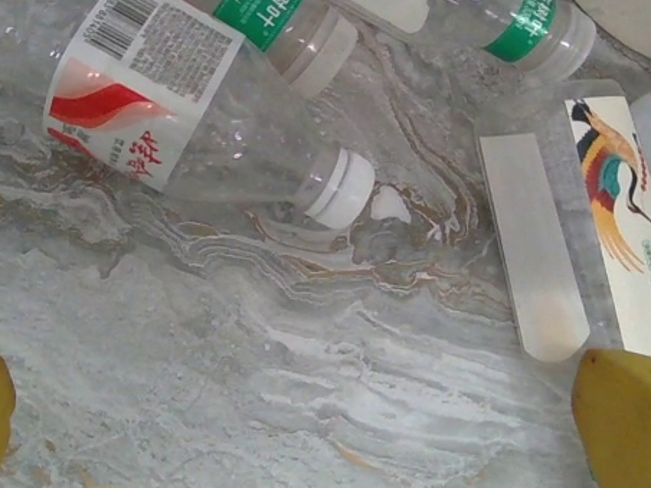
[request] In which direction and by how much should the end effector translate sideways to align with the bird-label bottle near (594, 275)?
a: left 126 millimetres
b: right 126 millimetres
[reply] b
[request] How far must you still advance to be level with the bird-label bottle near (594, 275)?
a: 123 millimetres
b: 251 millimetres
[reply] a
